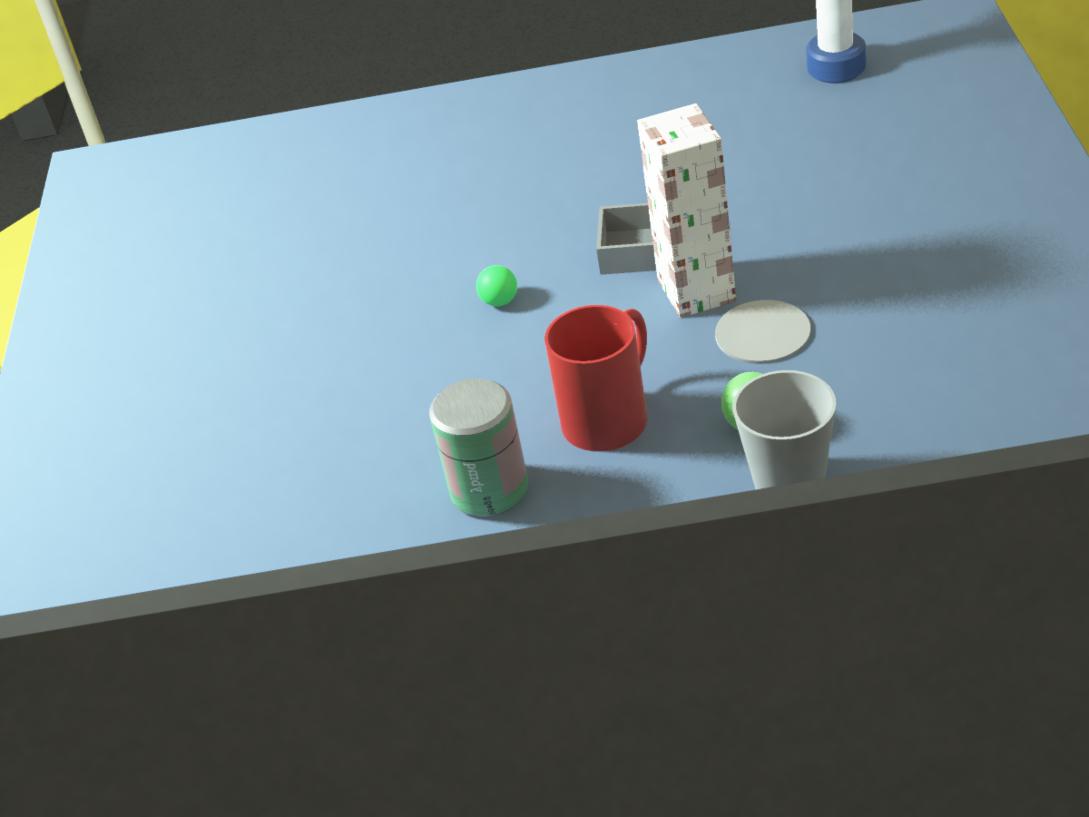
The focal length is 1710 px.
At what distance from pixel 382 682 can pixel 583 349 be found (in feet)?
1.856

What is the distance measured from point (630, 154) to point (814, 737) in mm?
926

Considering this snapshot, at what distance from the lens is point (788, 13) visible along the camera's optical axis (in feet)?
12.546

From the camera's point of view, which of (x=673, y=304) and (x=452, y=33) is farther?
(x=452, y=33)

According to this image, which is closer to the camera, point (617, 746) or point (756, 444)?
point (617, 746)

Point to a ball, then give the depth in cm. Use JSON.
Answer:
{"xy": [496, 285], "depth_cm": 175.9}

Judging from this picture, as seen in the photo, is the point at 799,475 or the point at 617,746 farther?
the point at 799,475

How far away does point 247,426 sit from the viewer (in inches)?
67.10

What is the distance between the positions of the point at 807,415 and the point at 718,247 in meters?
0.244

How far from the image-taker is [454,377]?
5.624 feet

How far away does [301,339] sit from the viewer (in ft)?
5.892

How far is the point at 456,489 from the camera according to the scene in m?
1.546

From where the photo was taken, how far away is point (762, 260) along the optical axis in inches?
70.14

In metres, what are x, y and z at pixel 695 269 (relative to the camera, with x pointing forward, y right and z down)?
(1.697, 0.150, -0.139)

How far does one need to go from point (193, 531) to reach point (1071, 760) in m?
0.810

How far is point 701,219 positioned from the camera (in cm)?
166.0

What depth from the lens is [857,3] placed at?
3.813 meters

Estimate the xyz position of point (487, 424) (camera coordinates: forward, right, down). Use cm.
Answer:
(148.9, -5.0, 1.4)

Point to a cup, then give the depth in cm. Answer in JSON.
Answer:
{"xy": [785, 416], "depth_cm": 152.9}
